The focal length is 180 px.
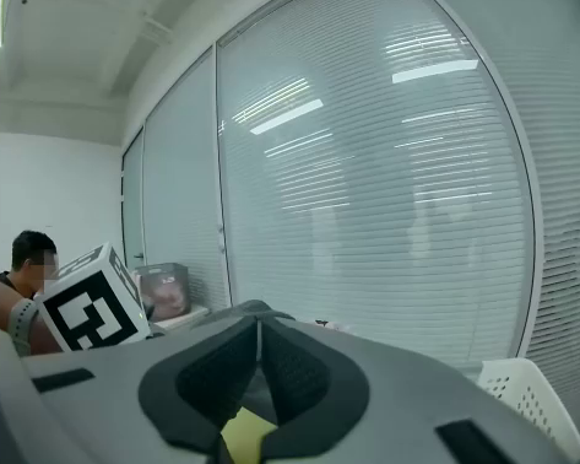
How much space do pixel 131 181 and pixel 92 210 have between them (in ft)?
2.383

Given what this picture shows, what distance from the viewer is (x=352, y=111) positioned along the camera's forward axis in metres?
0.518

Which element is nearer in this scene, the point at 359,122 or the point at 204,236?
the point at 359,122

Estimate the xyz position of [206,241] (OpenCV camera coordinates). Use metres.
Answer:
(-0.416, 0.049, 0.865)

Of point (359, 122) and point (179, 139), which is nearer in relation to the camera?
point (359, 122)

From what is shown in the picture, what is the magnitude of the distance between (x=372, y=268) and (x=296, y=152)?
17.70 inches

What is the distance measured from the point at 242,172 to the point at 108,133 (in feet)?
8.326

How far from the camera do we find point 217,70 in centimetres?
78.6

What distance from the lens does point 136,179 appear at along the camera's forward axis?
4.611 feet

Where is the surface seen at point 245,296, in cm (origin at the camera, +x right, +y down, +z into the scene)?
(-18.8, 28.5, 77.4)

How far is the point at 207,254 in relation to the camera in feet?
2.835

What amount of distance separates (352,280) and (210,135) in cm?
91.0

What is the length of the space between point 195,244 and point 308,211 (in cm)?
65.5

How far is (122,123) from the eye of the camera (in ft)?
5.554

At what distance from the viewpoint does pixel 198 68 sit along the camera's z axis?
2.865 ft

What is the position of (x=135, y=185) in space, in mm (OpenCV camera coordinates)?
(-1522, -458, 1422)

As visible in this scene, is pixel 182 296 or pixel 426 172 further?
pixel 182 296

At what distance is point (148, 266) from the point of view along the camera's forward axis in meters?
0.892

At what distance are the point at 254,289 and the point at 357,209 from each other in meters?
0.507

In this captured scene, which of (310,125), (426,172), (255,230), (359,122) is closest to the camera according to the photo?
(426,172)

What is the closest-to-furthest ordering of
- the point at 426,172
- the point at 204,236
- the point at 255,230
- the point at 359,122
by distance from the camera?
the point at 426,172, the point at 359,122, the point at 255,230, the point at 204,236

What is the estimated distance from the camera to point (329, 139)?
0.565m

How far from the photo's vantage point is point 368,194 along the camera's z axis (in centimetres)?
52.7
